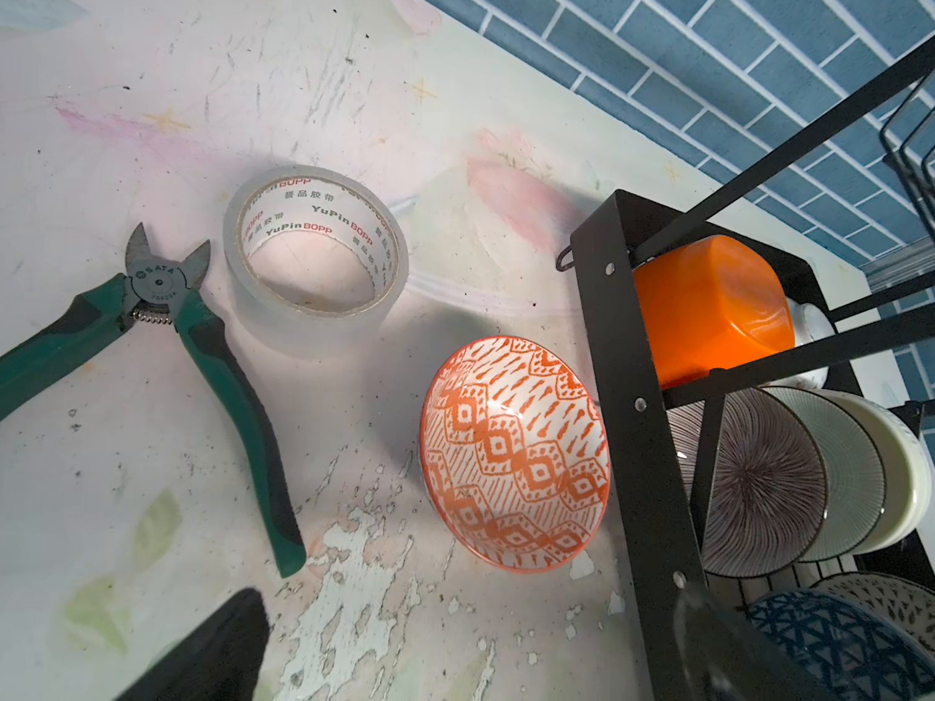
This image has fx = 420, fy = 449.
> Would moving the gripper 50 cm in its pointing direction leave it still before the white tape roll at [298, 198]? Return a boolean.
false
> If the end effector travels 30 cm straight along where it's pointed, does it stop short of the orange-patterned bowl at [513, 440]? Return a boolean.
false
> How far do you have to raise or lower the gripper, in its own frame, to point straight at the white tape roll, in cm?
up 5.8 cm
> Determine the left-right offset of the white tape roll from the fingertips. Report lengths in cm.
left 9.5 cm
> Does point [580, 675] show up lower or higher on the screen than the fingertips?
lower
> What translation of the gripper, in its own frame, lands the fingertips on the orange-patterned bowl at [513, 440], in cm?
right 3.3 cm, down 7.8 cm and forward 16.2 cm
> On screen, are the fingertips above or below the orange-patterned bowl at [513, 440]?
below
